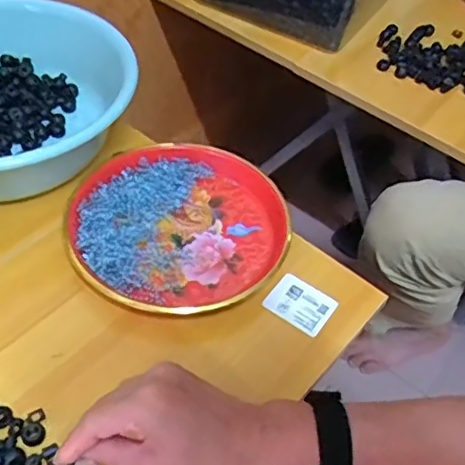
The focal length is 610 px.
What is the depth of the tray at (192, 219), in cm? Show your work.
Edges: (65, 230), (291, 230)
Physical span ~ 23.0 cm
Span in pixels = 291 - 65 = 226 px
Depth = focal length * physical span / span in pixels = 610 * 23.0 / 226 = 62.1 cm
